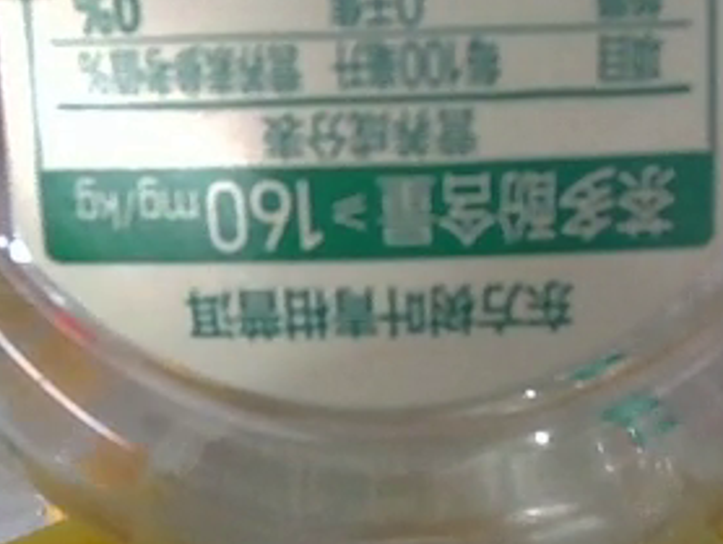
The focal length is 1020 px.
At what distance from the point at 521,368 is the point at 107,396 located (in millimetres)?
25

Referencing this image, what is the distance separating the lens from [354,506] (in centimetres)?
6.5

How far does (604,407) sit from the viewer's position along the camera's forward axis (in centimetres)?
6.3

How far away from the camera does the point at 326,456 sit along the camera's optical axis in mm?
63

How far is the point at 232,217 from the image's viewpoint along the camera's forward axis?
5.9cm

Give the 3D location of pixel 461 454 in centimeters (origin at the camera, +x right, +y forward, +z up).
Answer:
(0.6, 6.3, -1.1)

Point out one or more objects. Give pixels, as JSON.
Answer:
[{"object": "clear bottle", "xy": [354, 45]}]

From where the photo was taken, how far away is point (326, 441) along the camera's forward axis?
6.3 cm

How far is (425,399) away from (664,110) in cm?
2.2

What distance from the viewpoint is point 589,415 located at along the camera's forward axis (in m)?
0.063

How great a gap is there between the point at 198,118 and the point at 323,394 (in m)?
0.018

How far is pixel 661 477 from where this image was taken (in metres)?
0.066

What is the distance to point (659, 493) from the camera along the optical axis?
0.067 meters

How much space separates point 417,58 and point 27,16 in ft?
0.073

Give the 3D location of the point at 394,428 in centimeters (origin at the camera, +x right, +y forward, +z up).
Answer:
(0.2, 6.3, -0.9)
